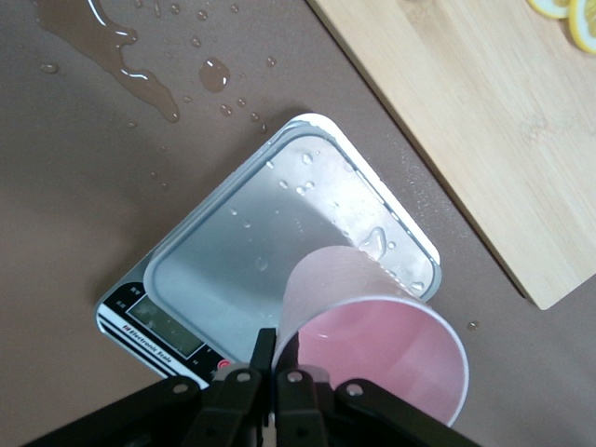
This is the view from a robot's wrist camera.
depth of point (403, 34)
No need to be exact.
Close to 0.21 m.

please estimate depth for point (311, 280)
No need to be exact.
0.17 m from the camera.

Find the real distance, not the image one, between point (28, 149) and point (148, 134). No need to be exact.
Approximately 0.07 m.

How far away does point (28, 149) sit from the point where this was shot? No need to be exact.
That's 0.22 m.

